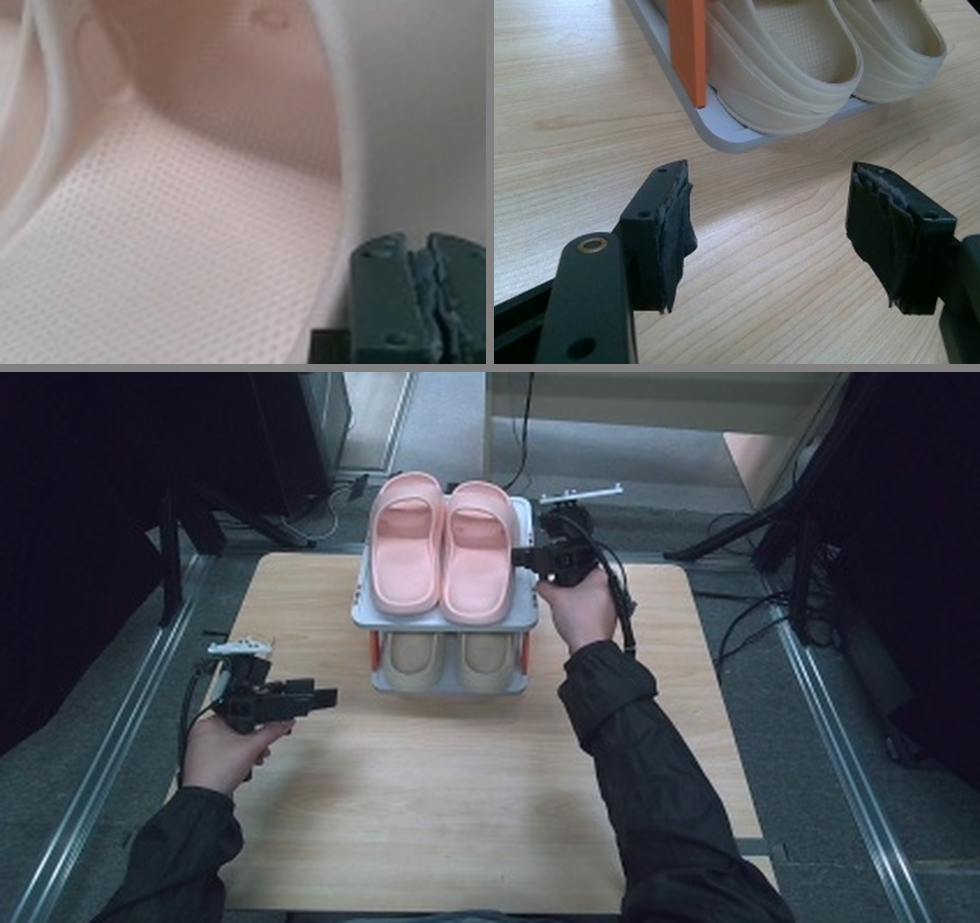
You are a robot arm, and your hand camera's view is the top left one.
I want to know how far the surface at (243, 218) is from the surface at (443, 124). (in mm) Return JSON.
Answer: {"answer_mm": 70}
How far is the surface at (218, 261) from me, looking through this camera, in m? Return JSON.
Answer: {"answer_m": 0.158}
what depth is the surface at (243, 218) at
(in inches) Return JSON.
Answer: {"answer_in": 6.5}
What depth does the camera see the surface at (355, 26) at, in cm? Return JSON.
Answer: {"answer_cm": 9.2}
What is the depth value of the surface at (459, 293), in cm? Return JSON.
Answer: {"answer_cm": 8.2}
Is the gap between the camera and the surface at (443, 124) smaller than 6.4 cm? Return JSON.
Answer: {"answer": false}
